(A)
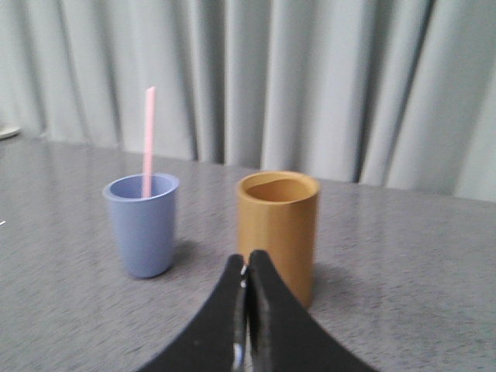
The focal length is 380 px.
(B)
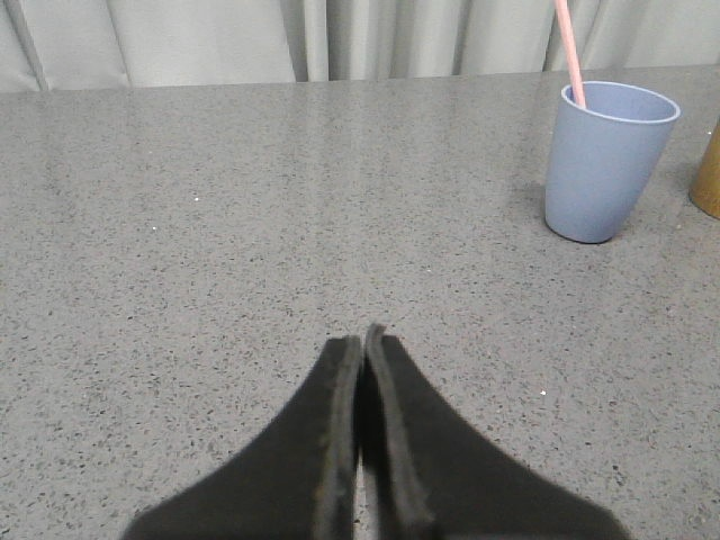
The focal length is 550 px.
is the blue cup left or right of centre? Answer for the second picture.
right
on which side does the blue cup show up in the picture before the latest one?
left
